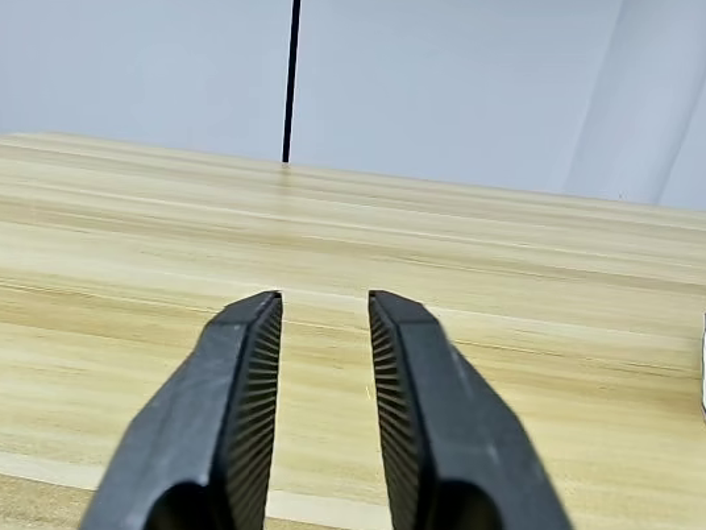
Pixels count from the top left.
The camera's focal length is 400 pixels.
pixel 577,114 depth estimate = 1035 millimeters
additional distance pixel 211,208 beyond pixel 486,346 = 172 millimeters
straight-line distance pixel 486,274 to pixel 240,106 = 890 millimeters
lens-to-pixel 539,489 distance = 51 millimeters
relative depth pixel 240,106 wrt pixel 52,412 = 867 millimeters
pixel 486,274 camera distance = 344 millimeters
